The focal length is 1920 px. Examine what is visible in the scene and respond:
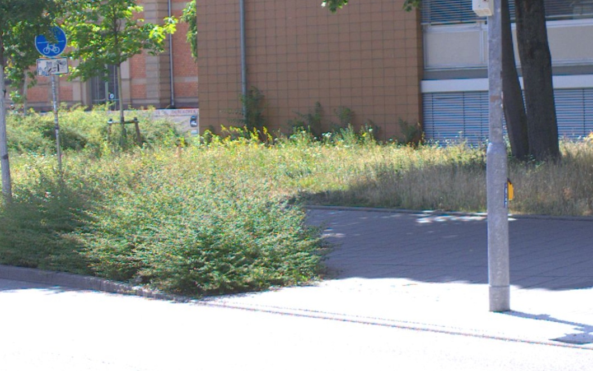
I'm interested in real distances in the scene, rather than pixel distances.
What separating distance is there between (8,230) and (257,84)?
81.2 feet

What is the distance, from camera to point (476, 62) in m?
41.1

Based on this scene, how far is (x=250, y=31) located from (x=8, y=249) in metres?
24.3

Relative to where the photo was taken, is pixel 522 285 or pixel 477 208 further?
pixel 477 208

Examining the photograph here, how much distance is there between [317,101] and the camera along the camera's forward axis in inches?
1718

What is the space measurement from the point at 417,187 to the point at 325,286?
30.7 ft

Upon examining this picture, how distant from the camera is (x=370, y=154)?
3484 cm

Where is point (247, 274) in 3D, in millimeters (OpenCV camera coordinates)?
(-439, 804, 17380)

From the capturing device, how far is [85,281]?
18.8 m

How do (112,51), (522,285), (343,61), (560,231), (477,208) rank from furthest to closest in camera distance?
(343,61) → (112,51) → (477,208) → (560,231) → (522,285)

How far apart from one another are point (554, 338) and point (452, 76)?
92.0 feet

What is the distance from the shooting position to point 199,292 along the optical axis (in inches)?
693

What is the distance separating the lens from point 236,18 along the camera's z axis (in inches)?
1770

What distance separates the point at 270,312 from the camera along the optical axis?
52.5 ft

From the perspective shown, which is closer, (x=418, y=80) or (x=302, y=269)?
(x=302, y=269)

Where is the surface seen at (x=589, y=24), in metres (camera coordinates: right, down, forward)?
(5.98, -3.26, 39.35)

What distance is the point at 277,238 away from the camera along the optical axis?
18.1m

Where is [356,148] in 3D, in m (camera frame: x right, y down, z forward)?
(1.14, -0.69, 36.04)

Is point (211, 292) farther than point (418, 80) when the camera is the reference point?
No

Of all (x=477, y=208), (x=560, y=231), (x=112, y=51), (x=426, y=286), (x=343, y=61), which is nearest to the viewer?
(x=426, y=286)

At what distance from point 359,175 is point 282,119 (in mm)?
14893

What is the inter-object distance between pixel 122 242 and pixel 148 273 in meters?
0.39

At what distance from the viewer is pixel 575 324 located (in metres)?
14.3
